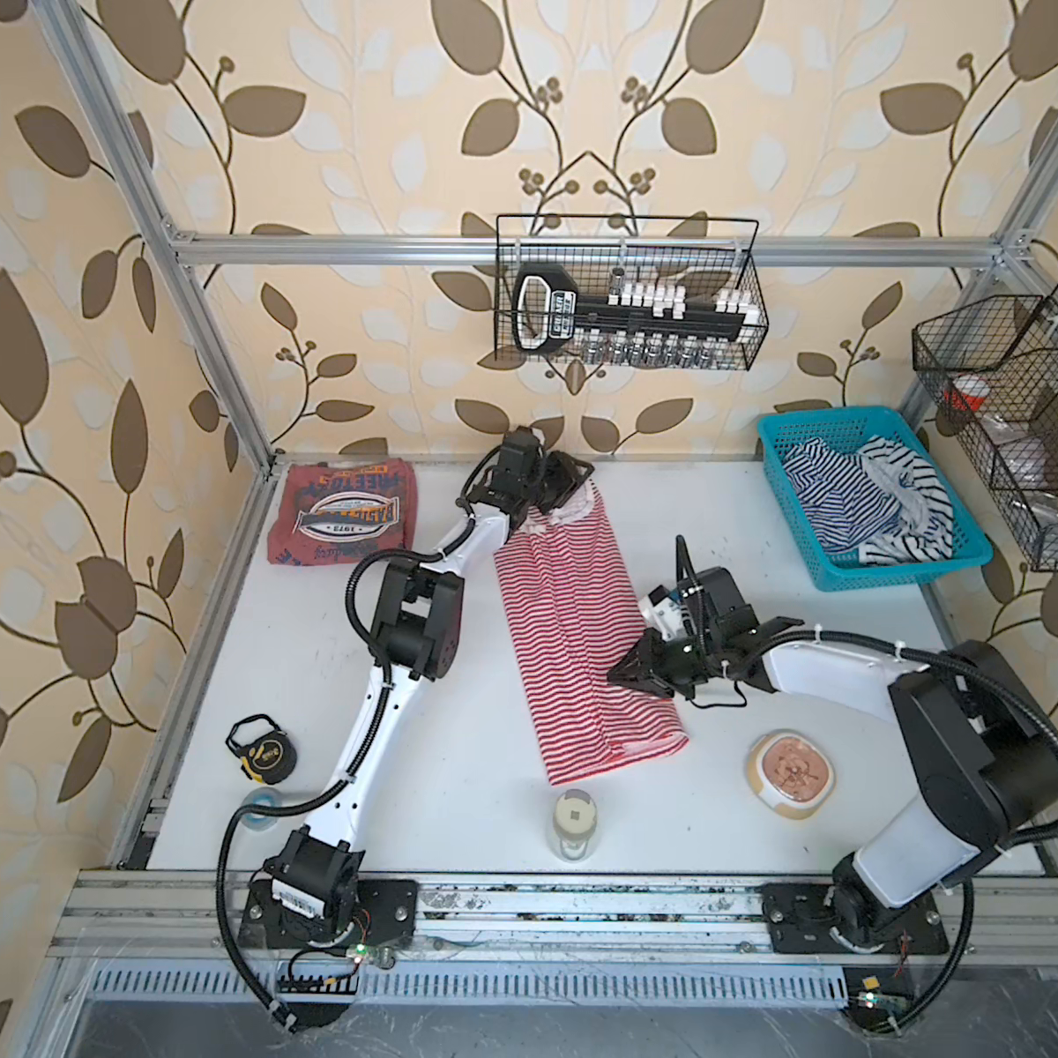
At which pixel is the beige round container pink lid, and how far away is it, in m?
(792, 773), 0.835 m
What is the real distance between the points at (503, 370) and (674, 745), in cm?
65.9
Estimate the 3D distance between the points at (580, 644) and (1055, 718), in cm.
64.1
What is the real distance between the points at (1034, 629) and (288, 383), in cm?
121.2
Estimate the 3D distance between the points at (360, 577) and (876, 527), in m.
0.852
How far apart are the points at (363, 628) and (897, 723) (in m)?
0.499
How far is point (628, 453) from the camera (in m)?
1.259
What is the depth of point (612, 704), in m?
0.920
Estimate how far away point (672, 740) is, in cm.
88.9
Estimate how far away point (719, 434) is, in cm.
123.0
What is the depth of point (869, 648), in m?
0.578
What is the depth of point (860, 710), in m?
0.579
